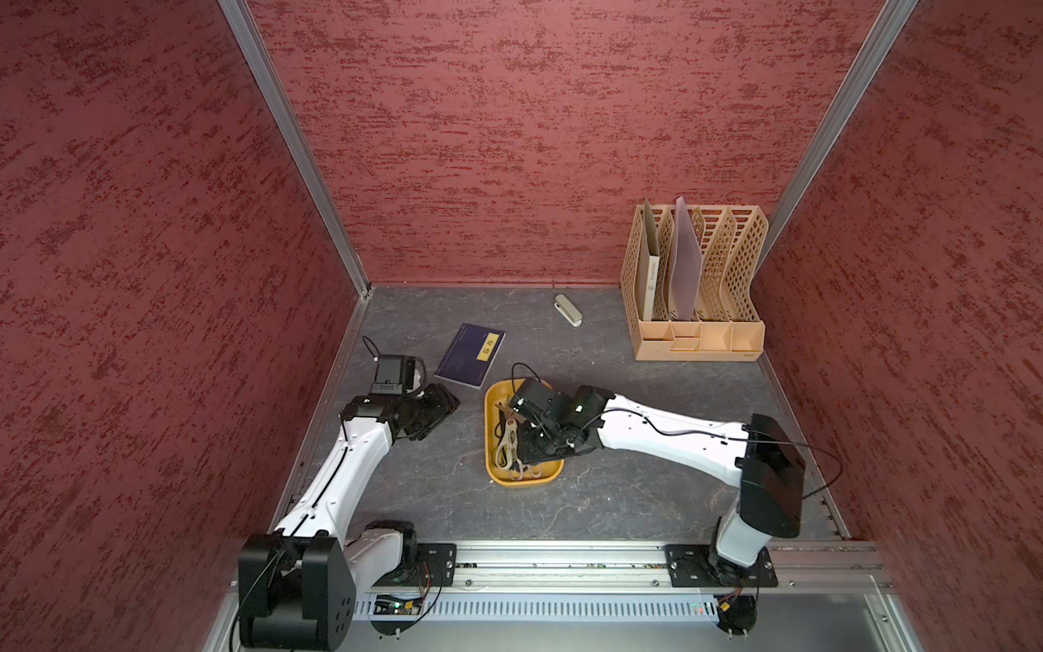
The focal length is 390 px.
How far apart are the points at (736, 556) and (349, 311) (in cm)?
113.6
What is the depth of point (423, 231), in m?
1.119
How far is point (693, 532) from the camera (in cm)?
79.8
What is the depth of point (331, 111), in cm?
86.4
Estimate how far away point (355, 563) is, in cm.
50.9
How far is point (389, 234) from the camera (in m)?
1.126
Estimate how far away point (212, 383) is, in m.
0.686
